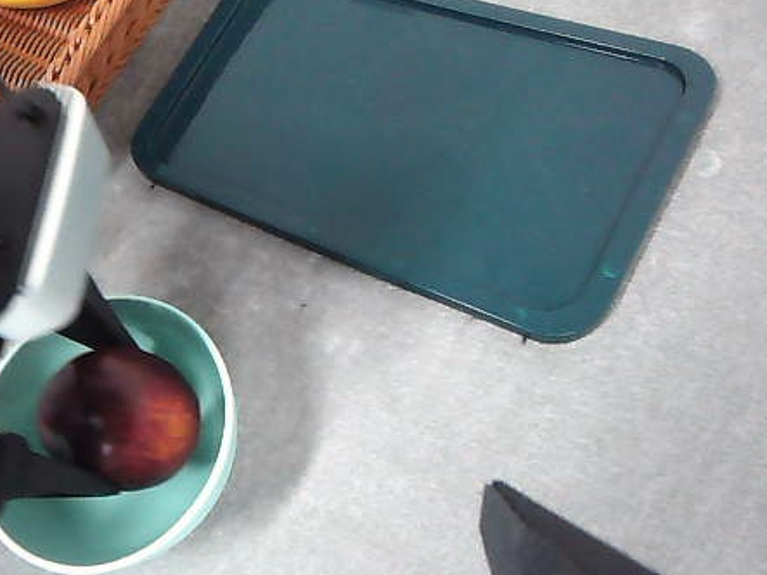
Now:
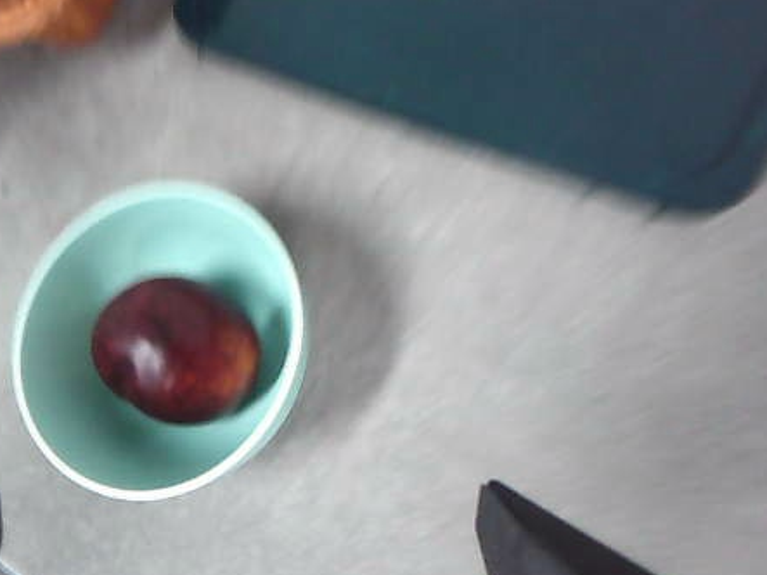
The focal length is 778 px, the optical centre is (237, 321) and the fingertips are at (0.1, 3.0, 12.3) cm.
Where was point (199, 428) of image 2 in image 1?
[138, 504]
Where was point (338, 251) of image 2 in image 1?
[265, 359]
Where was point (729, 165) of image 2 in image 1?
[581, 303]
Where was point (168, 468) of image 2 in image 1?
[104, 547]
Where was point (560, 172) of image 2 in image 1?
[449, 300]
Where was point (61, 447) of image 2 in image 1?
[4, 522]
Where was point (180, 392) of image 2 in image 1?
[127, 451]
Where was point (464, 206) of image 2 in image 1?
[372, 325]
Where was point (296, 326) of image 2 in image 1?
[228, 420]
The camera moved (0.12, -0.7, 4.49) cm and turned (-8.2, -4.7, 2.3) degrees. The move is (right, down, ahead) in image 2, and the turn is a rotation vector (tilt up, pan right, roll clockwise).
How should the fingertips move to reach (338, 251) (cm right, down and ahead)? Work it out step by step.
Match in image 1: (265, 359)
Lens distortion: small
Without the rotation = (265, 359) rotated by (8.2, 4.7, -2.3) degrees = (329, 245)
Parallax in x = 329 - 338 = -9 px, too small to triangulate
Depth by eye ~ 33.0 cm
Right of the camera = (x - centre x) * depth / focal length = (338 - 237) * 33.0 / 778 = 4.3 cm
Down from the camera = (y - centre y) * depth / focal length = (251 - 321) * 33.0 / 778 = -3.0 cm
From the fingertips = (right, down, depth) - fingertips = (4.3, -3.0, 33.0) - (0.1, 3.0, 12.3) = (4.2, -6.0, 20.7) cm
Would closing now pinch that exact spot? no
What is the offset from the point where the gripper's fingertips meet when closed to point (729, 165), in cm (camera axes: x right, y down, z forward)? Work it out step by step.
Match in image 1: (581, 303)
Lens distortion: small
Without the rotation = (581, 303) rotated by (8.2, 4.7, -2.3) degrees = (663, 171)
Parallax in x = 663 - 729 = -66 px
Pixels from centre = 663 - 237 = 426 px
Depth = (focal length * move right - pixels from centre * move ahead) / parallax = (778 * 0.12 - 426 * 4.49) / (-66) = (93.36 - 1912.74) / (-66) = -1819.38 / (-66) = 27.6 cm
Right of the camera ~ 17.3 cm
Down from the camera ~ -5.5 cm
From the fingertips = (right, down, depth) - fingertips = (17.3, -5.5, 27.6) - (0.1, 3.0, 12.3) = (17.2, -8.5, 15.3) cm
Would closing now pinch that exact spot? no
